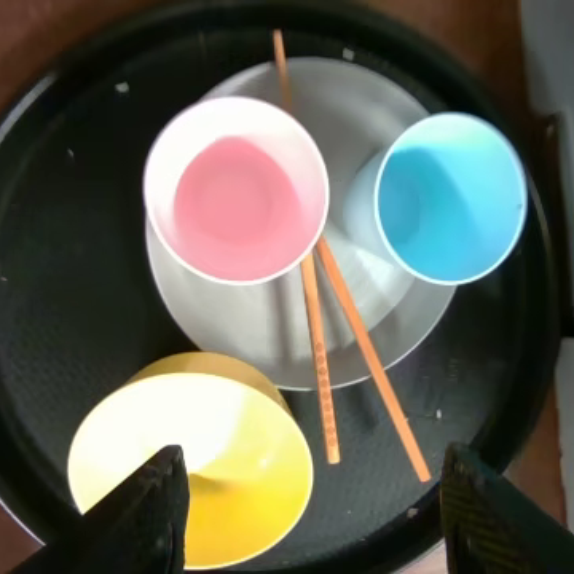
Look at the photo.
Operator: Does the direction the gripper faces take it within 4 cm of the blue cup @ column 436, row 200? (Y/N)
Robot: N.
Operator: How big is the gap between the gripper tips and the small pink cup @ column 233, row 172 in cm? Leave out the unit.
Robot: 21
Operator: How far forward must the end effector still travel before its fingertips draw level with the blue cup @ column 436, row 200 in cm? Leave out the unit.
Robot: 22
